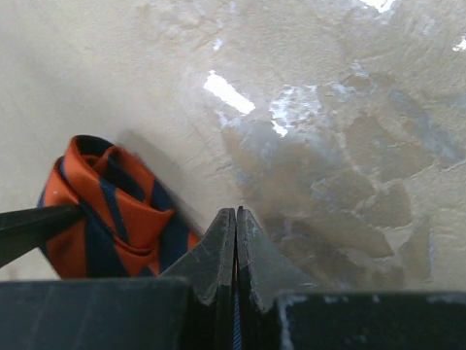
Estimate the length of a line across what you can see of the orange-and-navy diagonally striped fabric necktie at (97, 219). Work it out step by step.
Physical span: about 6.1 cm
Opposite edges: (48, 257), (155, 176)
Span in pixels = sqrt((155 - 48)^2 + (257 - 176)^2) = 134 px
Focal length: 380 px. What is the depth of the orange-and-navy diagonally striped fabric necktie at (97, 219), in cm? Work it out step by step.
Depth = focal length * physical span / span in pixels = 380 * 6.1 / 134 = 17.3 cm
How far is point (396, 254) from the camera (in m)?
0.140
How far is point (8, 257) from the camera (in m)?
0.154
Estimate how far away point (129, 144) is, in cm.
19.3
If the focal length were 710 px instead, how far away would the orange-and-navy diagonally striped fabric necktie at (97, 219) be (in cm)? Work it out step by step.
Depth = focal length * physical span / span in pixels = 710 * 6.1 / 134 = 32.3 cm
